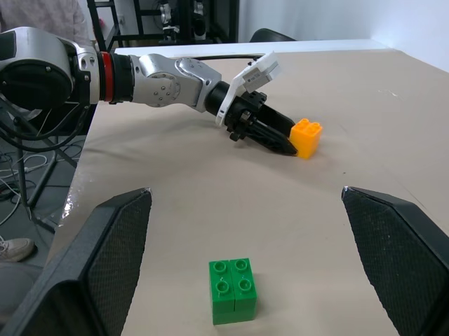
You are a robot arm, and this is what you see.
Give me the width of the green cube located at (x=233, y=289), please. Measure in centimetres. 3.2 centimeters.
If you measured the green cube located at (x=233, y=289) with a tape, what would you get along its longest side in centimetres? 4.6 centimeters.
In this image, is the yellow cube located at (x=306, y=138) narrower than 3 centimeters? No.
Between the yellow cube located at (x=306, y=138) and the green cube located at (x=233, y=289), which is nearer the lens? The green cube.
